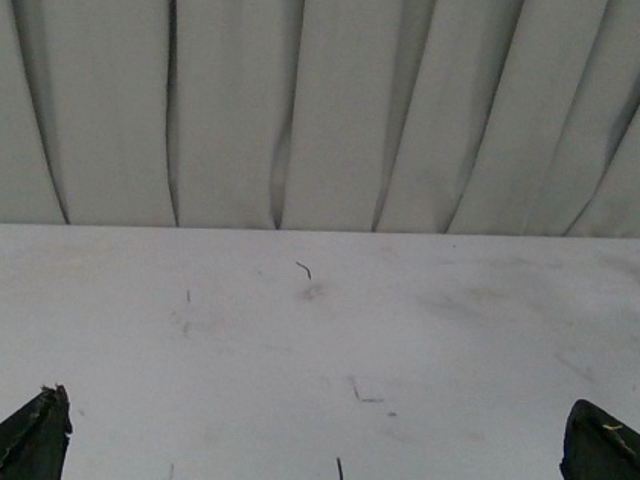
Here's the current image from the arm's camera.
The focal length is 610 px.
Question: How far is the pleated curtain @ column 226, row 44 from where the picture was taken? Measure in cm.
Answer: 56.0

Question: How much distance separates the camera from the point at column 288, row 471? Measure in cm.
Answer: 39.9

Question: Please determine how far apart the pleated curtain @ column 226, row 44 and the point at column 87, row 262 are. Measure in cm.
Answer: 25.6

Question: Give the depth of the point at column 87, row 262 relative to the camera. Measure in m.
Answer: 0.600

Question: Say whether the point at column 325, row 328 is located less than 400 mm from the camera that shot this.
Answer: No

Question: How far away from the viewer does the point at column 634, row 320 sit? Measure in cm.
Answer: 60.5

